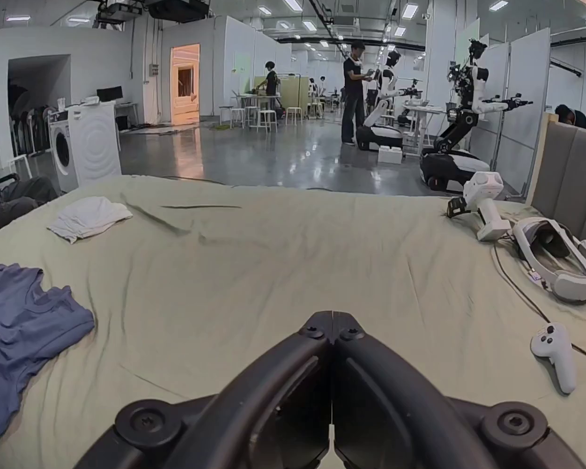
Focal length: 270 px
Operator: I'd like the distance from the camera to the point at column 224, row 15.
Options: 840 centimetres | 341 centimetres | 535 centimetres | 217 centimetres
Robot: 535 centimetres
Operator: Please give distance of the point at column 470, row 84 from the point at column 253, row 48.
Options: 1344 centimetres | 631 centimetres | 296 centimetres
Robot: 631 centimetres
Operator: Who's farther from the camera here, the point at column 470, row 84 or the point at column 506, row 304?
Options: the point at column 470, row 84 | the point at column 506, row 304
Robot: the point at column 470, row 84
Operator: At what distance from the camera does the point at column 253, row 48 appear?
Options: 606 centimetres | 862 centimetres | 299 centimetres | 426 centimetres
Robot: 606 centimetres
